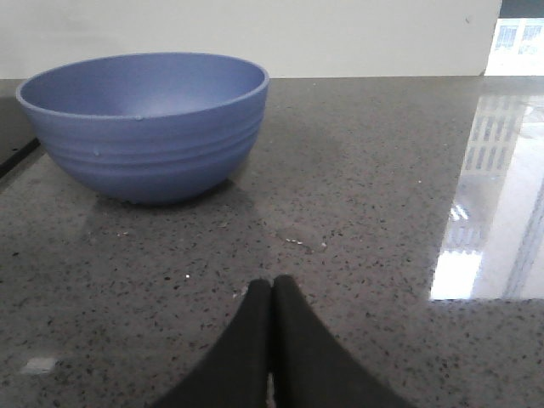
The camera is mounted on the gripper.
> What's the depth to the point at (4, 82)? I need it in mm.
523
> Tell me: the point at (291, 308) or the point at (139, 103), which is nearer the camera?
point at (291, 308)
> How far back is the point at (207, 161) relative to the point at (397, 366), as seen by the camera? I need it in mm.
63
